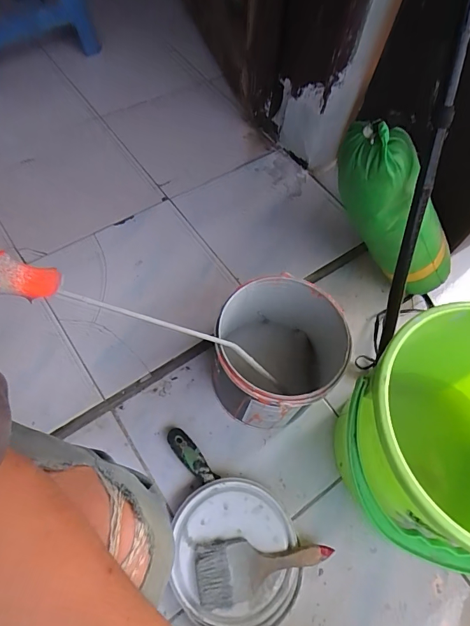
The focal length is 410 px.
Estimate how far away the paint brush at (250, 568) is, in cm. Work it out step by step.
Edge pixels: (194, 560), (334, 552)
Physical size across the line of sight: about 18.2 cm
Size in the image = sqrt((334 - 194)^2 + (560 - 552)^2) = 140 px
Distance from the camera = focal length * physical size / size in the image = 410 * 18.2 / 140 = 53.3 cm
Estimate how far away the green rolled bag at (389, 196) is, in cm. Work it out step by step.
Edge pixels: (360, 121), (419, 294)
Physical size across the line of sight: about 29.3 cm
Size in the image = sqrt((419 - 360)^2 + (294 - 121)^2) = 183 px
Distance from the camera = focal length * physical size / size in the image = 410 * 29.3 / 183 = 65.6 cm
